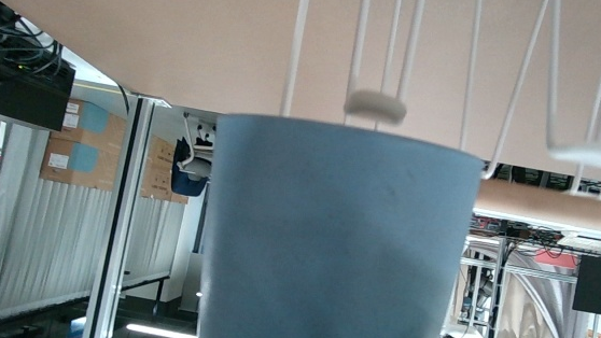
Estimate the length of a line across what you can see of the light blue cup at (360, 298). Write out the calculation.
Real size ≈ 6.0 cm
Endpoints: (203, 281), (446, 308)
Apparent size = √((446 - 203)² + (308 - 281)²) = 244 px
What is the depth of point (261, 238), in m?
0.089
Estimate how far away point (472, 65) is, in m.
0.422
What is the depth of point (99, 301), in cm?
82.7
